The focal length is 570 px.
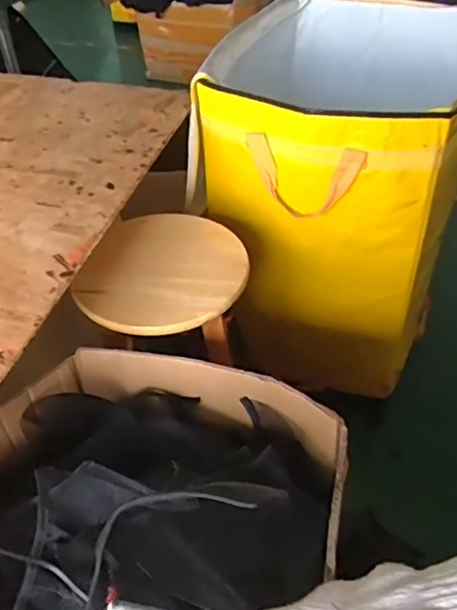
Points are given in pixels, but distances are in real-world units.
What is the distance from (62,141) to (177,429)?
0.528m

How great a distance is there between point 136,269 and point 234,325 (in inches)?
11.50

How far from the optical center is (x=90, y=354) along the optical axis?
0.792 metres

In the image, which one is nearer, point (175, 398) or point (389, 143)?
point (175, 398)

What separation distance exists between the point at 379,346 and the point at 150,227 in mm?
589

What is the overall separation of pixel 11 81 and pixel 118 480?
2.835 feet

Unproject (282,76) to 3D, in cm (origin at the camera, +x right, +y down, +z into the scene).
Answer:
(15.4, -64.9, 161.7)

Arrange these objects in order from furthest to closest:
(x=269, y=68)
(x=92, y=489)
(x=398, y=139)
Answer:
(x=269, y=68)
(x=398, y=139)
(x=92, y=489)

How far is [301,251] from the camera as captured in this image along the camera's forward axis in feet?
3.650

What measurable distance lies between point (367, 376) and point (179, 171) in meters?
0.642

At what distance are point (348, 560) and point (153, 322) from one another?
67.1 cm

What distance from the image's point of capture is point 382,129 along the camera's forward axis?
2.938 ft

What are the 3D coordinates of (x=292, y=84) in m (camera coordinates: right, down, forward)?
(0.184, -0.635, 1.645)

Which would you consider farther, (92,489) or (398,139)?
(398,139)

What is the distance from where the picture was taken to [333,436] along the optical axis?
2.318ft

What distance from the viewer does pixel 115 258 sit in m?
0.966

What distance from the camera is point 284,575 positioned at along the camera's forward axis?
1.804 ft

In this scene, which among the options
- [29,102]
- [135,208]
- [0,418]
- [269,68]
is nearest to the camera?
[0,418]

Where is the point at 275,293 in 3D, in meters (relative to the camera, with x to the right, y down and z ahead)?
(0.100, -0.024, 1.216)

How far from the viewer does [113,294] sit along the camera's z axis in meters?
0.907

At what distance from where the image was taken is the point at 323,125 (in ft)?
3.010

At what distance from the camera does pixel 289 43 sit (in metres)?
1.513

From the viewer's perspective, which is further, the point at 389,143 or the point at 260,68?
the point at 260,68
